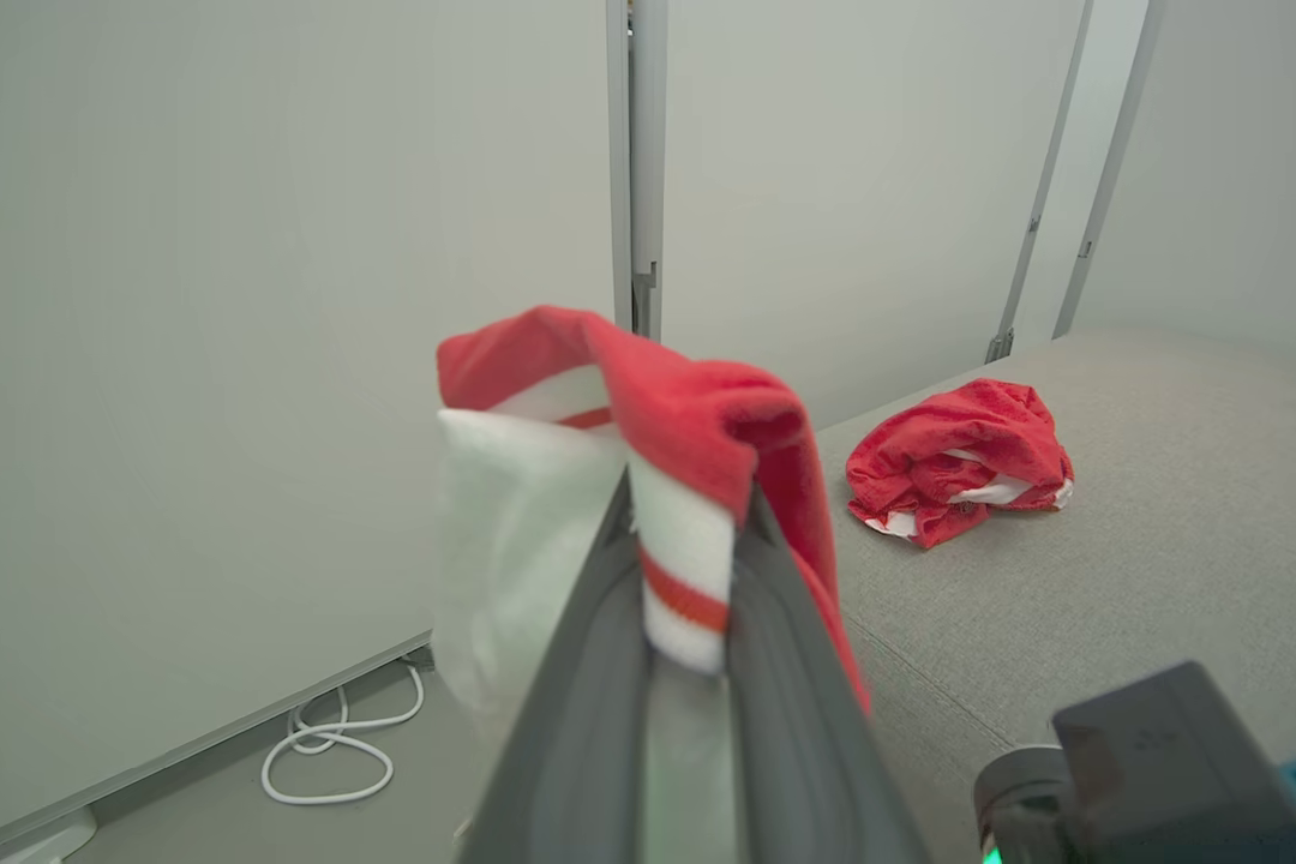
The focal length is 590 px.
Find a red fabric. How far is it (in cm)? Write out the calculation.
Pixel: (988, 418)
Opposite edges: (853, 494), (1054, 432)
Size in the image = sqrt((1054 - 853)**2 + (494 - 432)**2) = 210 px
Physical size ~ 16.3 cm
Distance = focal length * physical size / size in the image = 590 * 16.3 / 210 = 45.8 cm
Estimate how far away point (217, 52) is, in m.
0.427
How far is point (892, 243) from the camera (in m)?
1.042
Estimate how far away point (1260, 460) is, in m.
0.591
